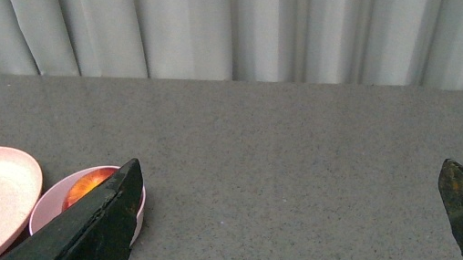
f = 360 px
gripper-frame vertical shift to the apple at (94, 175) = Down by 23 cm.
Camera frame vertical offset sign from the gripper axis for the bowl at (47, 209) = Down.
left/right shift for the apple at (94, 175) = Left by 19 cm.
